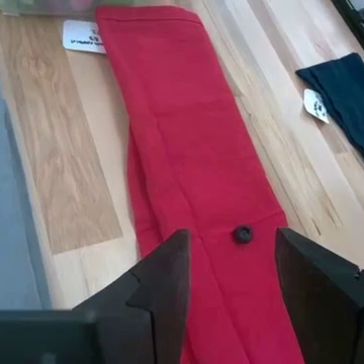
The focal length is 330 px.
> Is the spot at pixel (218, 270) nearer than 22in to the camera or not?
Yes
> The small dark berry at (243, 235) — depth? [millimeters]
It's about 252mm away.
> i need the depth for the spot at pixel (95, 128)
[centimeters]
Approximately 25.7cm.
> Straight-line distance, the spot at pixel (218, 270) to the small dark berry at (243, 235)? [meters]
Looks like 0.035m.
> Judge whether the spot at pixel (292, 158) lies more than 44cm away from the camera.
No
